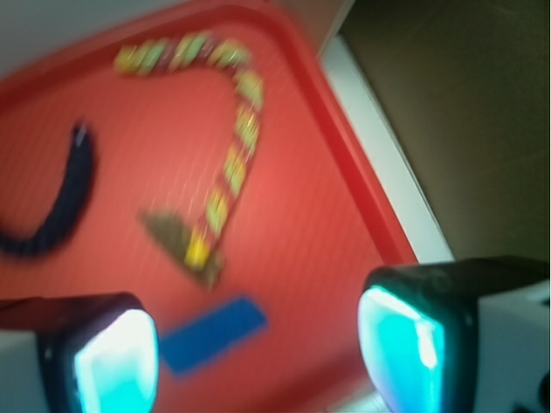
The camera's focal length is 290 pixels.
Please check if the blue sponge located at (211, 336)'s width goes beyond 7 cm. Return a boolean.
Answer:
false
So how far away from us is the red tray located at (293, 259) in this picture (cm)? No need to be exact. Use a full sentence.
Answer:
The depth of the red tray located at (293, 259) is 21 cm.
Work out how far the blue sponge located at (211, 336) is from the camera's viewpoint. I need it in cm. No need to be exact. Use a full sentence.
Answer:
The estimated depth of the blue sponge located at (211, 336) from the camera is 20 cm.
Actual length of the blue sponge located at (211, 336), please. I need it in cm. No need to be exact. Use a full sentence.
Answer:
In real life, the blue sponge located at (211, 336) is about 8 cm long.
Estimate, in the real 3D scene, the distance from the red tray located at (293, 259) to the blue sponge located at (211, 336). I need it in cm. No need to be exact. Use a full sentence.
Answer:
distance from the red tray located at (293, 259) to the blue sponge located at (211, 336) is roughly 8 cm
